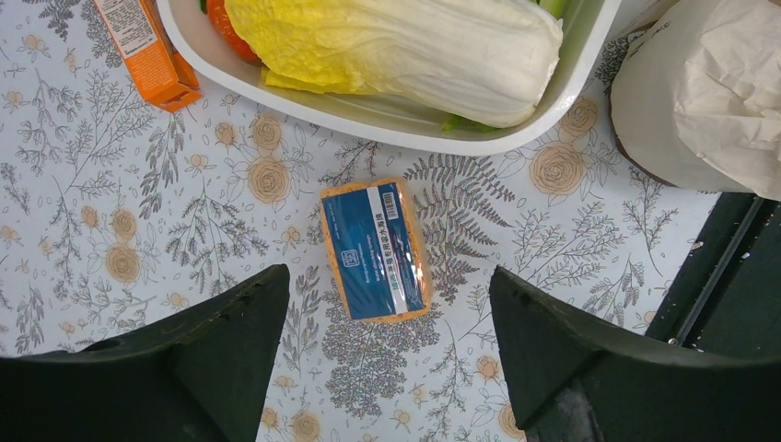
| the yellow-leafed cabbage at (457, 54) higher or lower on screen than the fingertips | higher |
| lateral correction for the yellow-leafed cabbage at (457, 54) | right |
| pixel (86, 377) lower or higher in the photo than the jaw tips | lower |
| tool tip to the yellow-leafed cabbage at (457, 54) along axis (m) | 0.123 |
